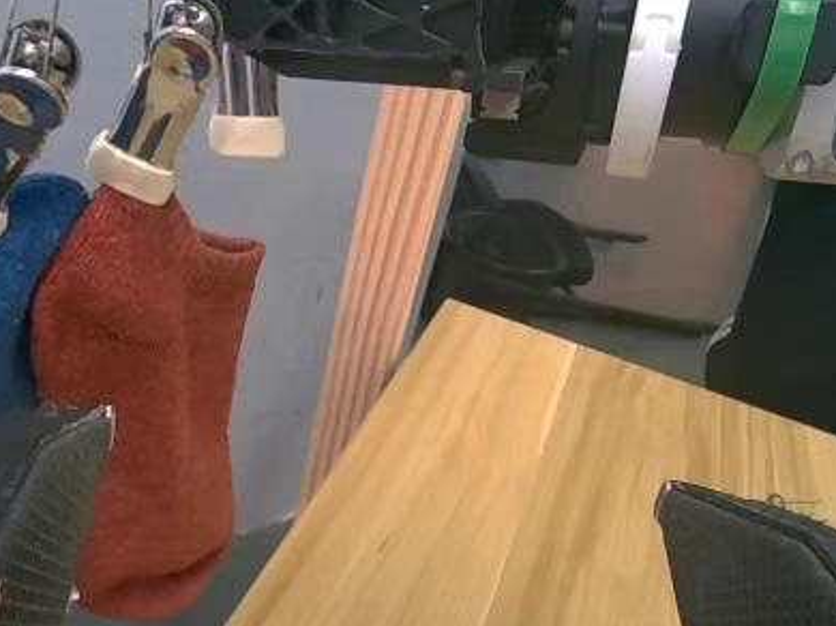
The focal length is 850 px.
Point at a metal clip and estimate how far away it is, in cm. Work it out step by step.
Pixel: (131, 157)
Endpoints: (121, 192), (207, 0)
Apparent size = sqrt((207 - 121)^2 + (192 - 0)^2) = 210 px
Real size ≈ 4.1 cm
Distance from the camera = focal length * real size / apparent size = 850 * 4.1 / 210 = 16.6 cm
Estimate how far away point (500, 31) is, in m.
0.170
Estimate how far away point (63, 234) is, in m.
0.175
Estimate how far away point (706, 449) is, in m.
0.507
